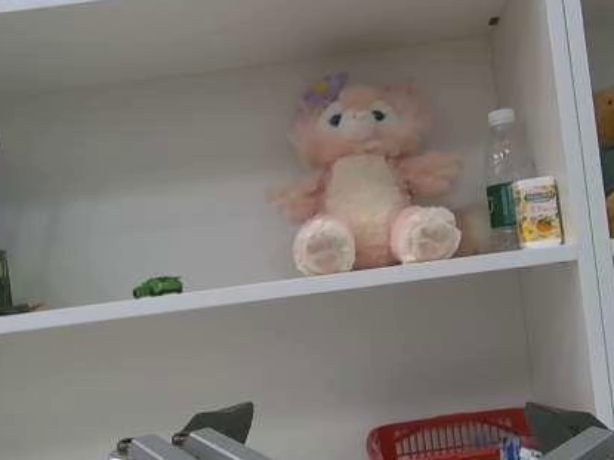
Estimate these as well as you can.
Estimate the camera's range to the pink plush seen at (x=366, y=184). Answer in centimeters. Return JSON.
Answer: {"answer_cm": 73.5}
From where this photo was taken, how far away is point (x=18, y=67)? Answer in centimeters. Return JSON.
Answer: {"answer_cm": 81.9}
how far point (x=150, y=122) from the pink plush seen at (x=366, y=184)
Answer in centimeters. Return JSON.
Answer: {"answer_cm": 36.4}
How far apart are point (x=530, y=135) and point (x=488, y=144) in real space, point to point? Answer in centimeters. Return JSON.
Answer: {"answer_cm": 5.2}
